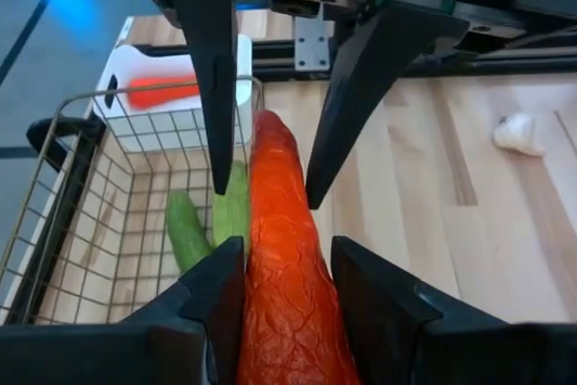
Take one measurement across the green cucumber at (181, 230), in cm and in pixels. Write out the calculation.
Real size ~ 3.4 cm
Opposite edges: (169, 235), (200, 223)
Size in the image = sqrt((200 - 169)**2 + (235 - 223)**2) = 33 px
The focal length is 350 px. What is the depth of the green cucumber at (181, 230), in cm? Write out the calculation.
Depth = focal length * real size / size in the image = 350 * 3.4 / 33 = 36.1 cm
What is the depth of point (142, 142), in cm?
44.8
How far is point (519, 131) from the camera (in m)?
0.43
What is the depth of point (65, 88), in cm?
191.4
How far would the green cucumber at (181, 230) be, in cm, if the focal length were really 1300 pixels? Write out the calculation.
Depth = focal length * real size / size in the image = 1300 * 3.4 / 33 = 133.9 cm
